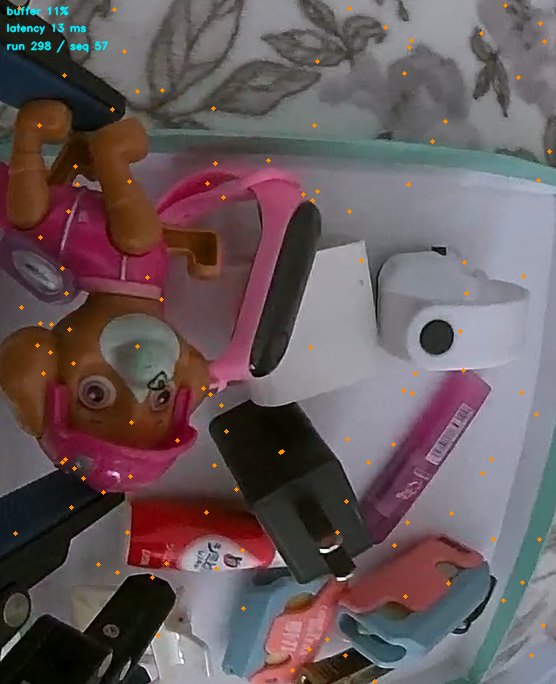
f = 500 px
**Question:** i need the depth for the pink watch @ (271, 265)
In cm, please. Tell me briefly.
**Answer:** I'd say 11.5 cm.

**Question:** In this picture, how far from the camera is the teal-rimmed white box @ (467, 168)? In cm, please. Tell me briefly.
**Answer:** Its depth is about 15.0 cm.

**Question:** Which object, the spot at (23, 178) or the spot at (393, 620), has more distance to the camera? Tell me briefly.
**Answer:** My answer is the spot at (393, 620).

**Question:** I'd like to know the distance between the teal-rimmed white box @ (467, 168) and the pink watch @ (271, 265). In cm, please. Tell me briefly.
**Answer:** About 8.3 cm.

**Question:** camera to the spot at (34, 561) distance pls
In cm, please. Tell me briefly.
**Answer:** 7.6 cm.

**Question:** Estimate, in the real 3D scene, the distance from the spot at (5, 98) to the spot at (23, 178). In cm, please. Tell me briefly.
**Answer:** Somewhere around 1.7 cm.

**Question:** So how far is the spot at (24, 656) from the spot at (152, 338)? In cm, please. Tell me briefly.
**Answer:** That's roughly 8.4 cm.

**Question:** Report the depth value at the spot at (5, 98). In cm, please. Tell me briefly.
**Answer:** Around 7.9 cm.

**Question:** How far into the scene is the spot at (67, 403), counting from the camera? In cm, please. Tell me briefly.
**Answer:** 9.0 cm or so.

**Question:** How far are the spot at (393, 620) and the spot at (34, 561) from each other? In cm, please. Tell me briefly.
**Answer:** Somewhere around 13.7 cm.

